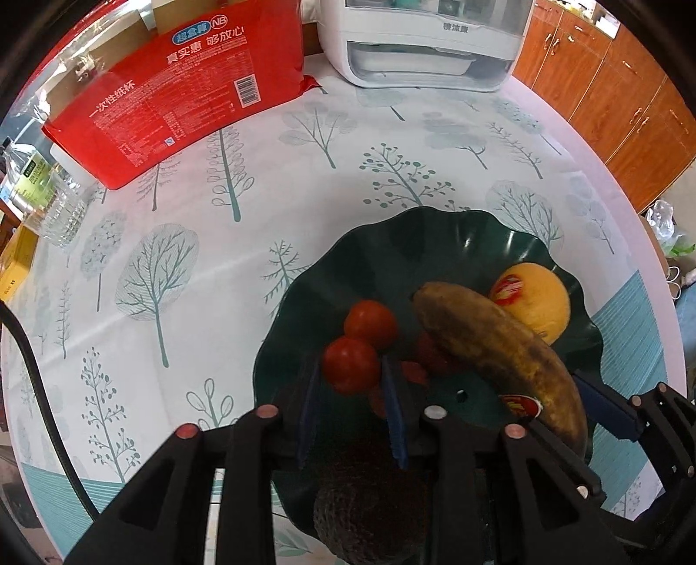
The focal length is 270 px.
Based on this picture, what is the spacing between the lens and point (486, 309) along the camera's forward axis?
0.10 metres

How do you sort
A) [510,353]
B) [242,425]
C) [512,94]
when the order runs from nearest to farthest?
[242,425] → [510,353] → [512,94]

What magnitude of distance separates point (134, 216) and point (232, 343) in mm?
188

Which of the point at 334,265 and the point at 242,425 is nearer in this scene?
the point at 242,425

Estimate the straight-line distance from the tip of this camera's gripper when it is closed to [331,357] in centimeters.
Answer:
2.3

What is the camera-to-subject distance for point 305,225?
7.53 inches

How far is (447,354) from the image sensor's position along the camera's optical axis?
123 millimetres

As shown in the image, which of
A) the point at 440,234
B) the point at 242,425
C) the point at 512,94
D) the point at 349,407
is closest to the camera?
the point at 242,425

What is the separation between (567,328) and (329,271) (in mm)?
174

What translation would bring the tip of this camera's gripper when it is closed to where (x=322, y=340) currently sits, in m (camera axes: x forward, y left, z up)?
(0.020, 0.013, 0.008)

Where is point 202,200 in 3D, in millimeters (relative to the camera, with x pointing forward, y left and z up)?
(204, 128, 84)

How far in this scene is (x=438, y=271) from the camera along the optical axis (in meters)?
0.17

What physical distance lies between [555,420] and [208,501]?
13.9cm

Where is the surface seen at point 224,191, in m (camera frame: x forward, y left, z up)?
(0.206, 0.107, 0.090)

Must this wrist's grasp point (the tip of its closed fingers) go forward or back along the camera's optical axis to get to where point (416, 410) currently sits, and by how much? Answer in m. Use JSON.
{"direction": "back", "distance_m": 0.052}

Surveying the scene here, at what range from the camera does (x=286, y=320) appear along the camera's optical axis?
5.68 inches

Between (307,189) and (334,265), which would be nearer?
(334,265)

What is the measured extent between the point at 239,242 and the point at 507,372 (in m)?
0.19

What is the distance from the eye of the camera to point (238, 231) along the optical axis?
0.19 meters

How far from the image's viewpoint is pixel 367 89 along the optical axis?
0.25 m

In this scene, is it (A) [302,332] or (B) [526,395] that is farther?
(A) [302,332]

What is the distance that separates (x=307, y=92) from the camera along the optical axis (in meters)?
0.26

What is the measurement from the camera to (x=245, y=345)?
164 millimetres

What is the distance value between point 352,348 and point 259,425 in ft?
0.17

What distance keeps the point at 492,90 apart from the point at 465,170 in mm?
214

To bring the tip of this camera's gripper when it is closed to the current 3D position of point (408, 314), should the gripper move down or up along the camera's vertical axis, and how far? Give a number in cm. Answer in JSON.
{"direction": "up", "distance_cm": 2.2}

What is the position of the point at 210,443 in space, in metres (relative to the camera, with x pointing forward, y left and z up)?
(0.065, 0.041, -0.045)
